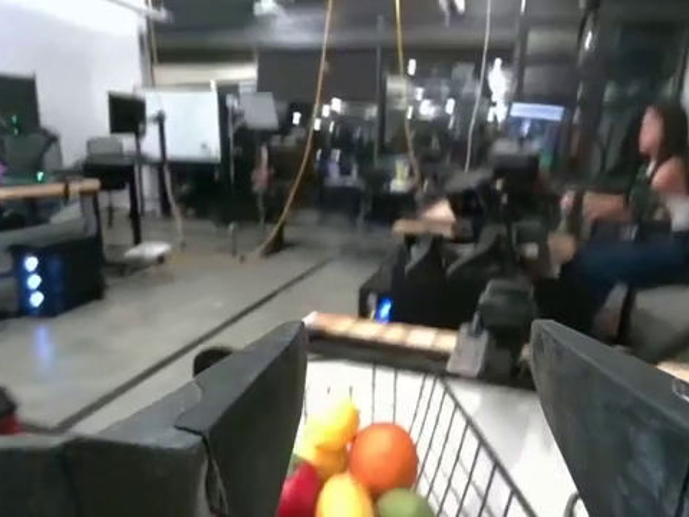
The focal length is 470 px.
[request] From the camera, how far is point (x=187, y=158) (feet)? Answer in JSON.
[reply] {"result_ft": 17}
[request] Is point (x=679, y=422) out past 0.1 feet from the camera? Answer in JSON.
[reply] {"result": true}
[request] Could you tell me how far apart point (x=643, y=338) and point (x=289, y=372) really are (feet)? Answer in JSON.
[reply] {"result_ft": 10}
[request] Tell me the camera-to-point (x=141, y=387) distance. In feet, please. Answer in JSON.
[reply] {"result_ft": 8}
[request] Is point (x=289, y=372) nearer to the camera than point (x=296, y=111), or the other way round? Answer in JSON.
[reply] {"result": "point (x=289, y=372)"}
